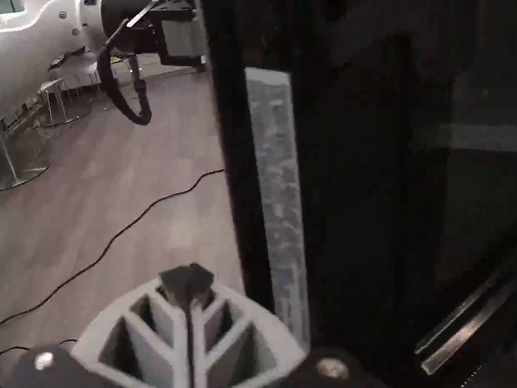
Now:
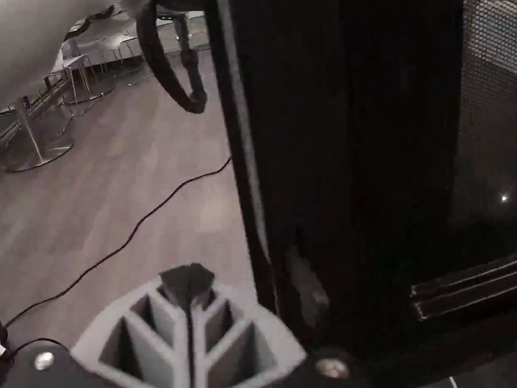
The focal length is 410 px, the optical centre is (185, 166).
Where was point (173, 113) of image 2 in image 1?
[145, 136]
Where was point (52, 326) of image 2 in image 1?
[28, 336]
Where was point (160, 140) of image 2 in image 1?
[134, 161]
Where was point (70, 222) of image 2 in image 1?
[45, 240]
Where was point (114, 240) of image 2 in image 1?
[88, 255]
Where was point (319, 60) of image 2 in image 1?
moved
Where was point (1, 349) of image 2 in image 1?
out of view
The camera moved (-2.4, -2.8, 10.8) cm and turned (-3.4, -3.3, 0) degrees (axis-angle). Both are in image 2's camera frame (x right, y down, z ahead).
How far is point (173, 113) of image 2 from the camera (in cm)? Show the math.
In image 1: (145, 136)
Lens distortion: small
Without the rotation = (145, 136) rotated by (3.4, 3.3, 0) degrees = (169, 112)
Parallax in x = 169 - 173 = -4 px, too small to triangulate
Depth ≈ 325.3 cm
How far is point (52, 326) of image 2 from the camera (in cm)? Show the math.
In image 1: (28, 336)
Lens distortion: too large to triangulate
Depth ≈ 147.5 cm
